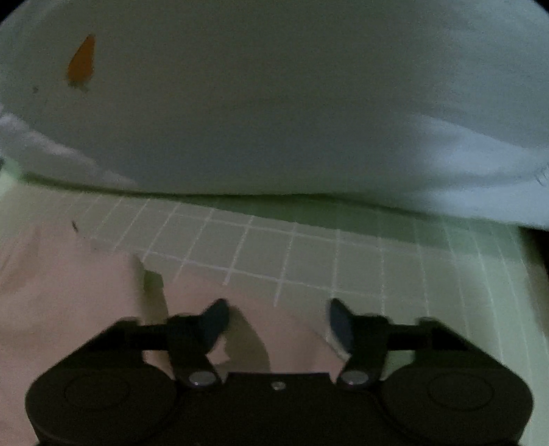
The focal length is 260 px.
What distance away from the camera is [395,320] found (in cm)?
15.8

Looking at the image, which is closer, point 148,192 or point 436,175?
point 436,175

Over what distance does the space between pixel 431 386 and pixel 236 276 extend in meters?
0.156

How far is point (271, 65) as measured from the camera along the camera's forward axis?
0.149 meters

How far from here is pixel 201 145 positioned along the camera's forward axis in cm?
20.8

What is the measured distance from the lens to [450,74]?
4.98 inches

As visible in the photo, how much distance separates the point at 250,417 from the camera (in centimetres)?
4.1

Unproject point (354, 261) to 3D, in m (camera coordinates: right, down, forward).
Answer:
(0.062, 0.030, 0.194)

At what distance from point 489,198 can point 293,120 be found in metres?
0.211

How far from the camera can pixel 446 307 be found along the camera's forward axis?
16.2 centimetres

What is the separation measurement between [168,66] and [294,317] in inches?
7.80

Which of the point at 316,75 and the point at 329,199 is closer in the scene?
the point at 316,75

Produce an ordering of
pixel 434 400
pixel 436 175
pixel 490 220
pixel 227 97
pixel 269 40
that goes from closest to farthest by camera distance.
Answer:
1. pixel 434 400
2. pixel 269 40
3. pixel 227 97
4. pixel 436 175
5. pixel 490 220

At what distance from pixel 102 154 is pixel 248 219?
0.580 ft

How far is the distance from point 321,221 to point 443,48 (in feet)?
0.568

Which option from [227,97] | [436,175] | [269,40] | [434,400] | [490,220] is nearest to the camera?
[434,400]

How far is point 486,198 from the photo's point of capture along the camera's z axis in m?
0.199

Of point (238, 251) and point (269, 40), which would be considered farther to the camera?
point (238, 251)

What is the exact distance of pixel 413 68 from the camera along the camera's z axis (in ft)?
0.434

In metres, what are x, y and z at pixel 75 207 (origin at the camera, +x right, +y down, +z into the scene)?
(-0.239, -0.023, 0.244)

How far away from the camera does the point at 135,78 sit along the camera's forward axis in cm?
15.9

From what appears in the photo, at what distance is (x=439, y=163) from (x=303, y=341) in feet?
0.601

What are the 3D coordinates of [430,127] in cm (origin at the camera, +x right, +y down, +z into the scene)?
(12.2, -7.8, 16.9)
